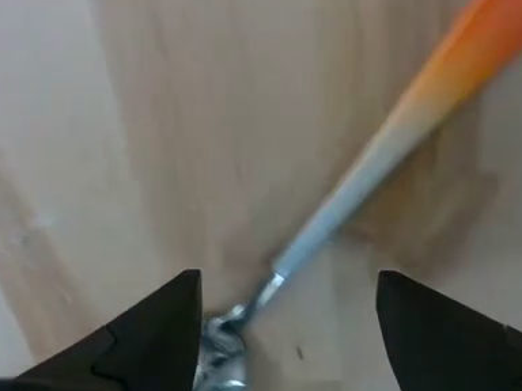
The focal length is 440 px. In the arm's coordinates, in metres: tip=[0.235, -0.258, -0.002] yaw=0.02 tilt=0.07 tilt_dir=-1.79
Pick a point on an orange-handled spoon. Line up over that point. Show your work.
Orange-handled spoon: at (409, 113)
Spot straight below the gripper: (290, 274)
Offset right in the picture ≈ 0.025 m
Offset up in the picture ≈ 0.043 m
Picture right, in the arm's axes = (cos(yaw), sin(yaw)) = (cos(0.02), sin(0.02)) = (1.000, 0.020)
Picture up, in the arm's axes = (-sin(yaw), cos(yaw)) = (-0.020, 1.000)
Move = offset right * picture right + offset up * picture up = 0.025 * (1.000, 0.020) + 0.043 * (-0.020, 1.000) = (0.024, 0.043) m
New position = tip + move = (0.235, -0.258) + (0.024, 0.043) = (0.259, -0.215) m
Length of the move = sqrt(0.024^2 + 0.043^2) = 0.049 m
Lined up before the move (within 0.02 m)? 0.049 >= 0.02, so no
